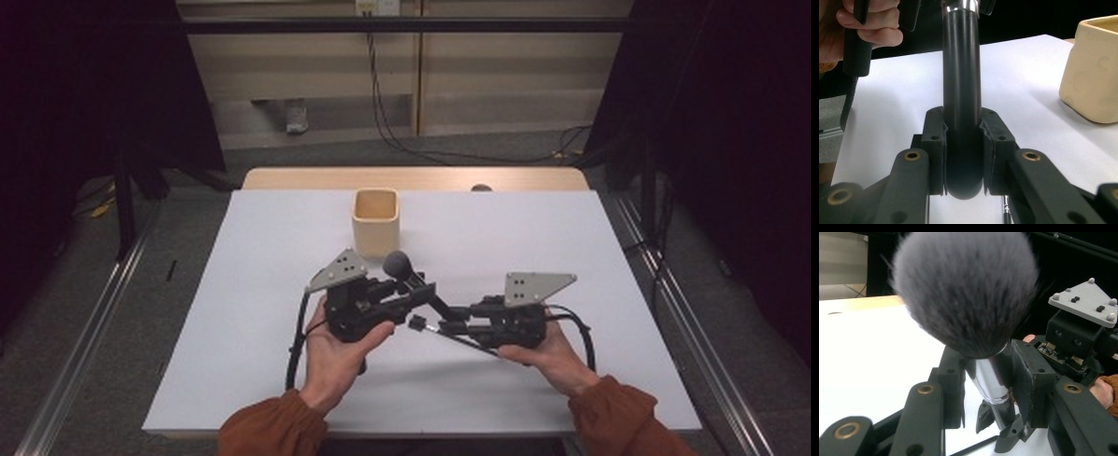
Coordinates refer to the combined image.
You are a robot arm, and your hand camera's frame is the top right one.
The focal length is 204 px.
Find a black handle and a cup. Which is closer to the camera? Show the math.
Black handle: pixel (961, 93), depth ~ 8.2 cm
Cup: pixel (1104, 70), depth ~ 21.7 cm
Compare the depths: 8.2 < 21.7
Closer to the camera: black handle
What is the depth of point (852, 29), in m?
0.170
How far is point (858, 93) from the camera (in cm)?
36.8
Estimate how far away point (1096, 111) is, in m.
0.240
